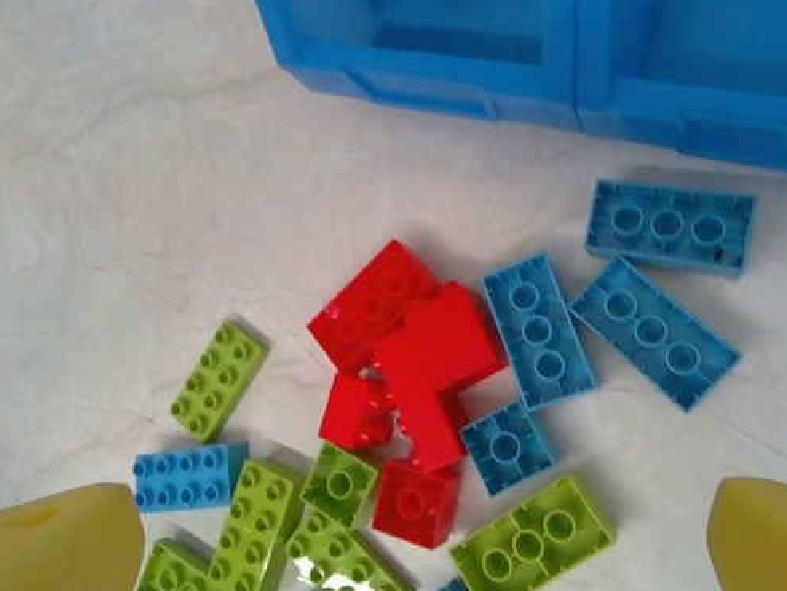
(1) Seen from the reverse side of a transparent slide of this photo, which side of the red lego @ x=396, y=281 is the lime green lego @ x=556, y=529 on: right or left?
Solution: Left
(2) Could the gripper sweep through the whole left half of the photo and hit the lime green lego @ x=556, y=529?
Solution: No
